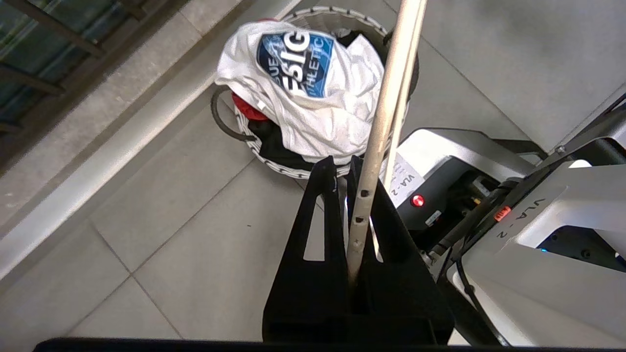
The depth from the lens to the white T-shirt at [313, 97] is 591 mm.
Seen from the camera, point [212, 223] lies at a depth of 1048 mm.
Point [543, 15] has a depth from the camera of 984 mm.
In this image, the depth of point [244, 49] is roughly 638 mm.
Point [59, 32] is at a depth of 638 mm.
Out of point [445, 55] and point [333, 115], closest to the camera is point [333, 115].
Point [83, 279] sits 1068 mm from the camera.
